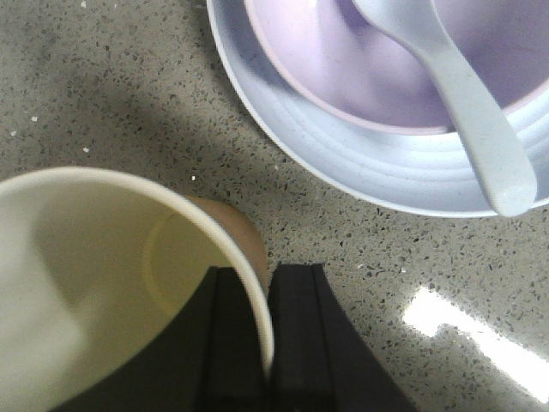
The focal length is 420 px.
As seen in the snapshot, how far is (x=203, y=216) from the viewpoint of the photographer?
84mm

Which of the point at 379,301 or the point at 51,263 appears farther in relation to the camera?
the point at 379,301

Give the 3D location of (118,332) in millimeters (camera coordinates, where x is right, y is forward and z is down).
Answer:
(-54, 159, 53)

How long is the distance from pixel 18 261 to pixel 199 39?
0.520 ft

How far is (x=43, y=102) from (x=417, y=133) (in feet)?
0.67

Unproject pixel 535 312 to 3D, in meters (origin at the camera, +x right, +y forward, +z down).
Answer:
(0.142, 0.223, 0.065)

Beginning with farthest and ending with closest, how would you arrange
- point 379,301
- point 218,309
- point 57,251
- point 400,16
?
point 379,301 → point 400,16 → point 57,251 → point 218,309

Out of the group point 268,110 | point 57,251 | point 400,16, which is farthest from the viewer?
point 268,110

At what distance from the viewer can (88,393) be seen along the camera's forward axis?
0.06 m

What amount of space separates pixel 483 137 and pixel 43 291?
6.16 inches

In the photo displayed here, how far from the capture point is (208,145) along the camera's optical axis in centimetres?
23.7

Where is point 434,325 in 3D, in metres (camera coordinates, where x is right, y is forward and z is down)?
(0.090, 0.226, 0.073)

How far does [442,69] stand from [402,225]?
0.09 m

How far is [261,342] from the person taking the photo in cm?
8.0

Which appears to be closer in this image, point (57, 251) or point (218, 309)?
point (218, 309)

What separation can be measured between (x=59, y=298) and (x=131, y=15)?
0.17m

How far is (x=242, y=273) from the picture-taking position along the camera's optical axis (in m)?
0.08

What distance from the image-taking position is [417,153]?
0.22 meters

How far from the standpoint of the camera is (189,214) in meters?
0.08

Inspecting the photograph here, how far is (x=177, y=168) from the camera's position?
0.24 metres

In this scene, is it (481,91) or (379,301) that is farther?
(379,301)

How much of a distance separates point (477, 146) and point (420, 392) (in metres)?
0.14

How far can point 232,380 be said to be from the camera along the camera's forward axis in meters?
0.07
